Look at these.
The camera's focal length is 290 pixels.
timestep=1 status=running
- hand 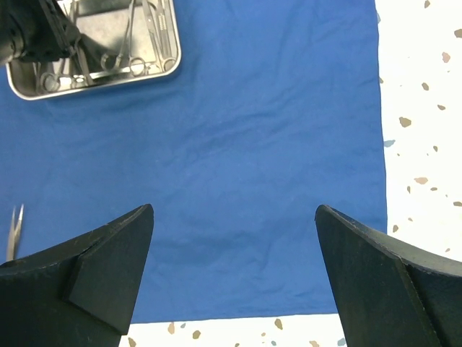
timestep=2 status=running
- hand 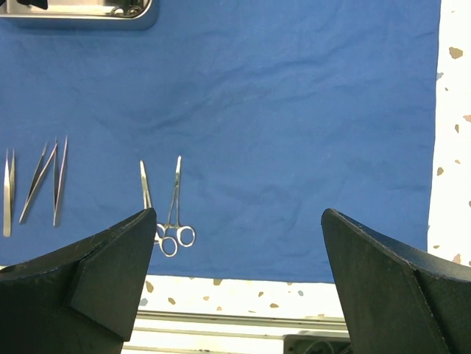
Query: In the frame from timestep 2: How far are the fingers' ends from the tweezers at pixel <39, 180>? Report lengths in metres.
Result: 0.405 m
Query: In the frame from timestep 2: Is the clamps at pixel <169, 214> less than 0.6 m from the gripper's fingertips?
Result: yes
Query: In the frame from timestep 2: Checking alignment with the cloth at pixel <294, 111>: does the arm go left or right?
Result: right
